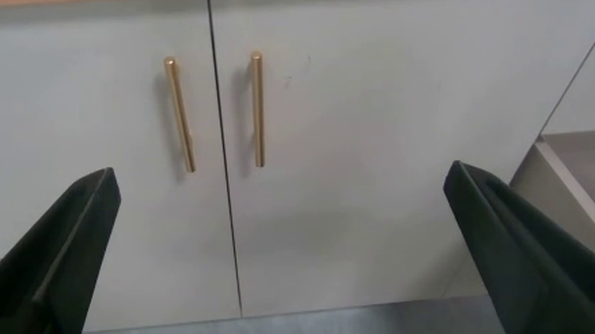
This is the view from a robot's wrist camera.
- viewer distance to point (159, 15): 391 millimetres
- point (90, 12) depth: 374 millimetres
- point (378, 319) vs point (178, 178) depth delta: 476 millimetres
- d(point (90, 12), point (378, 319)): 895 millimetres
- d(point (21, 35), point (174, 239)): 354 millimetres
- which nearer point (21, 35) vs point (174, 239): point (21, 35)
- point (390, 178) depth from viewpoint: 622 millimetres
